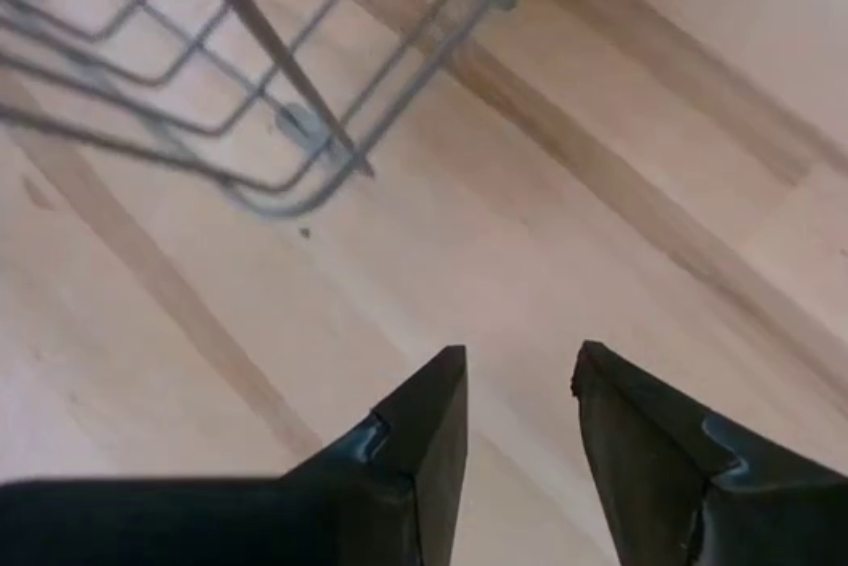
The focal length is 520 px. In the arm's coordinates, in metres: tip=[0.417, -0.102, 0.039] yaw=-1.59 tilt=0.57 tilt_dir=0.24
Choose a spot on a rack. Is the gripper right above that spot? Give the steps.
Rack: pixel (21, 37)
Spot straight below the gripper: (536, 375)
Gap right in the picture: about -0.180 m
Gap up in the picture: about 0.120 m
Picture right, in the arm's axes = (cos(yaw), sin(yaw)) = (cos(-1.59), sin(-1.59)) = (-0.019, -1.000)
Picture up, in the arm's axes = (-sin(yaw), cos(yaw)) = (1.000, -0.019)
Move = gap right * picture right + gap up * picture up = -0.180 * (-0.019, -1.000) + 0.120 * (1.000, -0.019) = (0.123, 0.178) m
Target = tip + move = (0.417, -0.102) + (0.123, 0.178) = (0.540, 0.076) m
Distance to move = sqrt(0.123^2 + 0.178^2) = 0.216 m
Lined up (within 0.02 m)? 0.216 >= 0.02, so no
